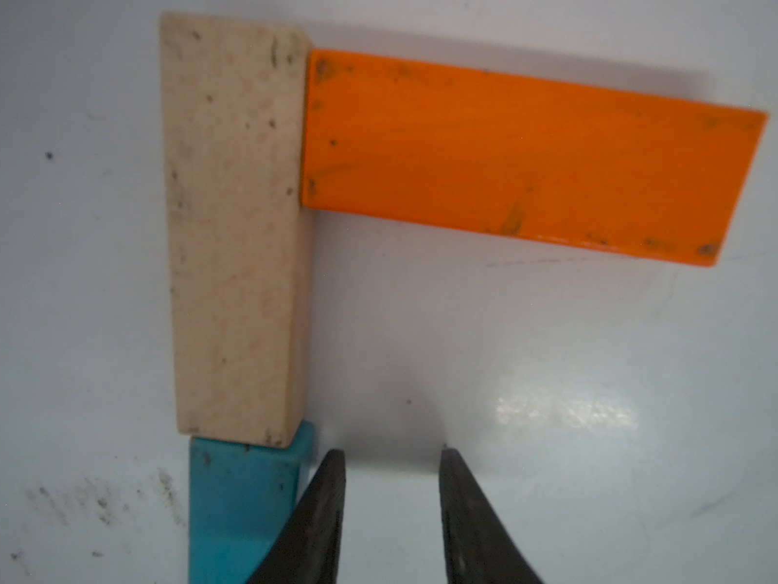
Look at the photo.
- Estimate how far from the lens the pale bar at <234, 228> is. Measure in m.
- 0.071 m
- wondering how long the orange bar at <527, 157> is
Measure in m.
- 0.089 m
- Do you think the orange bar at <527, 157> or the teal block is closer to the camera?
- the orange bar
